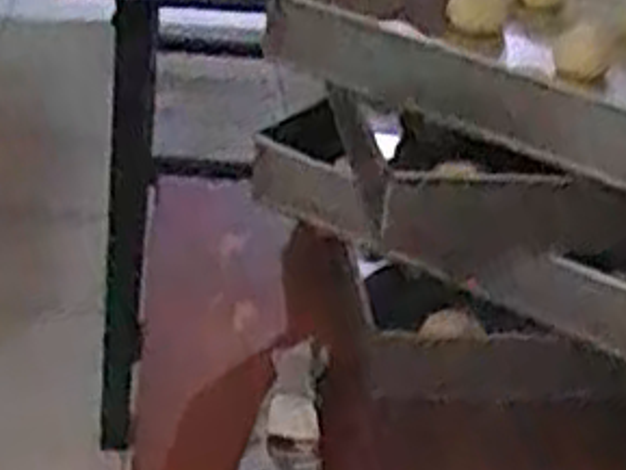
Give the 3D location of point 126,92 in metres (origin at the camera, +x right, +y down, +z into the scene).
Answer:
(-0.281, -0.216, 2.025)

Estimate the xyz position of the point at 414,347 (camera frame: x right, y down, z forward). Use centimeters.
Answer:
(8.1, 9.0, 107.3)

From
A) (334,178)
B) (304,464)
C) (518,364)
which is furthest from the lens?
(334,178)

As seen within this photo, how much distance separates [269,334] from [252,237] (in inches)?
4.97

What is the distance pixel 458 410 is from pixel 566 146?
0.726ft

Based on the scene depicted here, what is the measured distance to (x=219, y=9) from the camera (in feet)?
6.69

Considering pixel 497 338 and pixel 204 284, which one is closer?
pixel 497 338

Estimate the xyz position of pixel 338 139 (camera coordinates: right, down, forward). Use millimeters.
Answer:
(22, -82, 1154)

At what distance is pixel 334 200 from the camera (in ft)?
3.92

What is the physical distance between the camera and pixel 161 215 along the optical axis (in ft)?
4.35

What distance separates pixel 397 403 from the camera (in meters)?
1.05

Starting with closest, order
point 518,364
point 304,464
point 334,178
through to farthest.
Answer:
1. point 304,464
2. point 518,364
3. point 334,178

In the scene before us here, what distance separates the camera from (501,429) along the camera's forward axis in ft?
3.30

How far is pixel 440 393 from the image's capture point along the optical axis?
3.465 feet

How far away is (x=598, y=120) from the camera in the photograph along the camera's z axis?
1025 millimetres

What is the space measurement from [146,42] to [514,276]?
1082 millimetres

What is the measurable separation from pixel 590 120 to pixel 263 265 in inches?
13.31

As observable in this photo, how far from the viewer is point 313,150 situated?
1168 millimetres

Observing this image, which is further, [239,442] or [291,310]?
[291,310]

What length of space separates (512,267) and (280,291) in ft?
0.67

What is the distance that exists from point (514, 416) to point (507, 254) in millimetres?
129

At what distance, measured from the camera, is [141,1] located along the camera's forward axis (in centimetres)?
193.2
